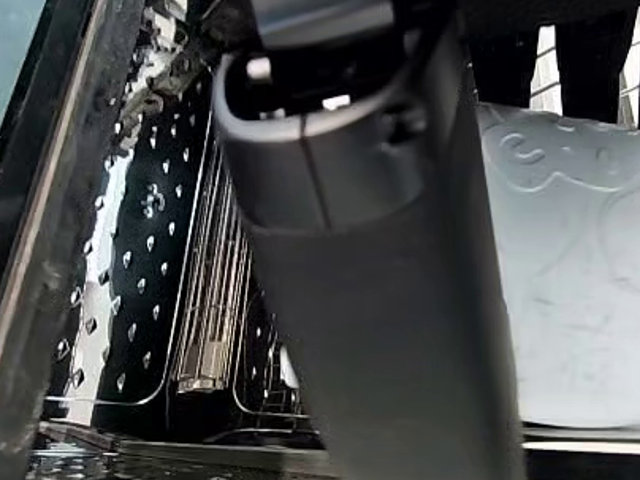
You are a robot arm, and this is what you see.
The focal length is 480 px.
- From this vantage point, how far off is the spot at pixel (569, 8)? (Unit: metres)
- Roughly 0.059 m
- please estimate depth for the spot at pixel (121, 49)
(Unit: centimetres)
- Roughly 19.2 cm
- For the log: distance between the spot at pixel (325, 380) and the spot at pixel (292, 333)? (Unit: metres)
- Roughly 0.007 m
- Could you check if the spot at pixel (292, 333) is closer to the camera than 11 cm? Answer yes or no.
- Yes
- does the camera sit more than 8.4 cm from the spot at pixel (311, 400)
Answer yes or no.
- No
